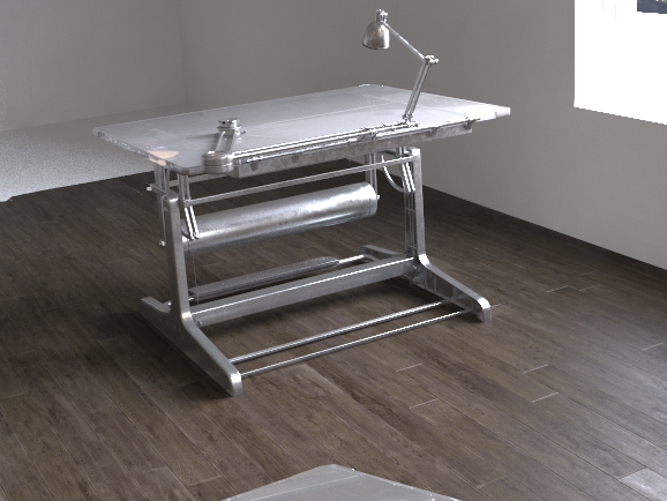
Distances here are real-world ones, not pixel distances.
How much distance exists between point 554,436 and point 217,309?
4.29 feet

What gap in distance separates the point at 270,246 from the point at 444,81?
4.34ft

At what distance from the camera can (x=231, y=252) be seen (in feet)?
15.5

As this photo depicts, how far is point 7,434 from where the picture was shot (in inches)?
125

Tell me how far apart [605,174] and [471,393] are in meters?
1.56

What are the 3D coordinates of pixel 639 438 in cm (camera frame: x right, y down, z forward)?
(87, 53, 301)

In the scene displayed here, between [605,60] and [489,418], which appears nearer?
[489,418]

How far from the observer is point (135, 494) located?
111 inches

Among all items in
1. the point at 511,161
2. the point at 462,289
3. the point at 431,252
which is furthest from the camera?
the point at 511,161

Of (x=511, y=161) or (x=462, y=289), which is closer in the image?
(x=462, y=289)

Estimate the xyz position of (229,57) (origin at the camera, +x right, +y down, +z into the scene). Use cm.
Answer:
(-78, -144, 753)

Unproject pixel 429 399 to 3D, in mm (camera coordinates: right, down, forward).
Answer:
(301, 468, 3281)

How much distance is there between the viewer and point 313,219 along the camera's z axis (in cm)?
406

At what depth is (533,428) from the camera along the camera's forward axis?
3.09 meters

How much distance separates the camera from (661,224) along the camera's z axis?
4239 millimetres

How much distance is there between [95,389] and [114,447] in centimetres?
42

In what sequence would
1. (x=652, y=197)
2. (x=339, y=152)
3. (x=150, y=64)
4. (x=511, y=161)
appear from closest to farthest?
(x=339, y=152) → (x=652, y=197) → (x=511, y=161) → (x=150, y=64)

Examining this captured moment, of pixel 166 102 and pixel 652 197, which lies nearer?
pixel 652 197

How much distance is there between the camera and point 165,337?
12.6ft

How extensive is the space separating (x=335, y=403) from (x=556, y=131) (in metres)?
1.98

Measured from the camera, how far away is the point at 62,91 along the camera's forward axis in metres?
7.90

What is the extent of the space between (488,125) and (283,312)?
166cm

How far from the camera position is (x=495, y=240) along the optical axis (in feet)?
15.5
